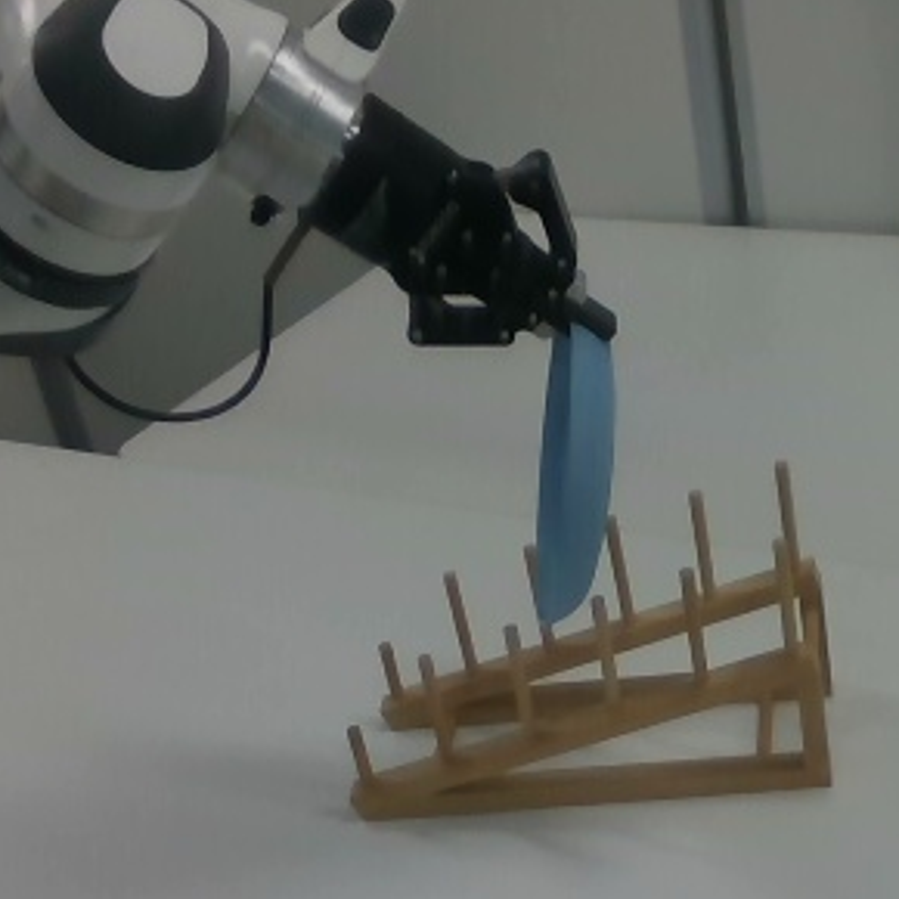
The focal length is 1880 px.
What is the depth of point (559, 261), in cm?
101.7
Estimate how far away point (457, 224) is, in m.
1.001
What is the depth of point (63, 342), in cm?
92.7
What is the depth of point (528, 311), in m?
1.036
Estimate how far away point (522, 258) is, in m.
1.009
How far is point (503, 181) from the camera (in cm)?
99.3
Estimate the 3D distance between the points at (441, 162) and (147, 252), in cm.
16.4
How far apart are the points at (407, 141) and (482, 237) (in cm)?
6.3
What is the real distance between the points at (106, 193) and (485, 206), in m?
0.215
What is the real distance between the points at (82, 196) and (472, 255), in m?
0.228
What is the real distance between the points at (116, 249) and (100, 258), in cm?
0.9
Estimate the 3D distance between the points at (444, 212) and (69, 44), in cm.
22.2
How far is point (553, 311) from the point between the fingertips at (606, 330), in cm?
3.6
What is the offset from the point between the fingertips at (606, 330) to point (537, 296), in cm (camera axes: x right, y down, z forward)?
-3.7, -1.6, -1.8
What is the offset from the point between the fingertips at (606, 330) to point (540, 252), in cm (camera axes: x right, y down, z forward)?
-3.5, -3.8, -2.5
